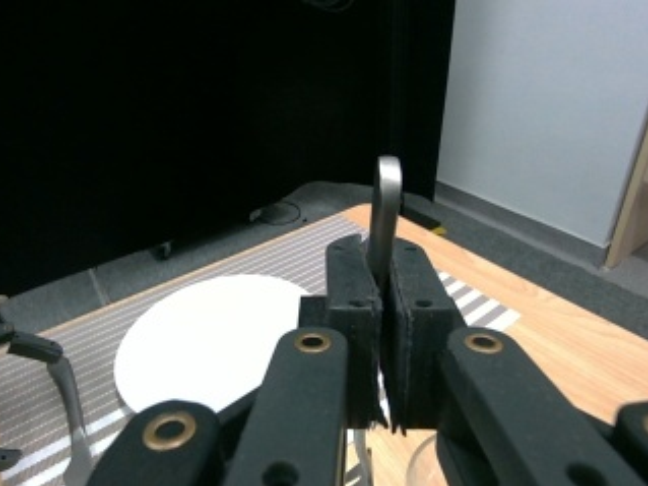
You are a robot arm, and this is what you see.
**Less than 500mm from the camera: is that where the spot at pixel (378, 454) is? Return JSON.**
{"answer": true}

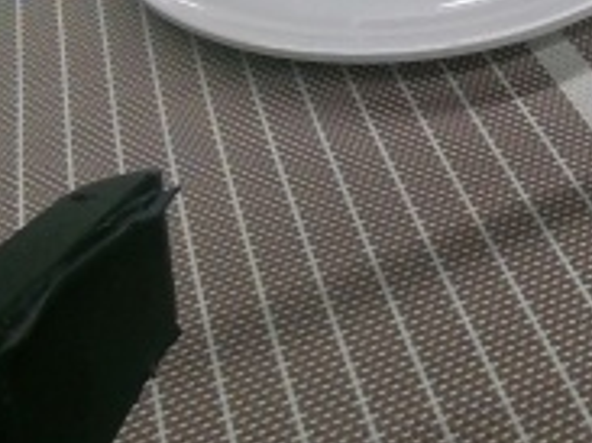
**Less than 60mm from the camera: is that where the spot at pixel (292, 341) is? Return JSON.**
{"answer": false}

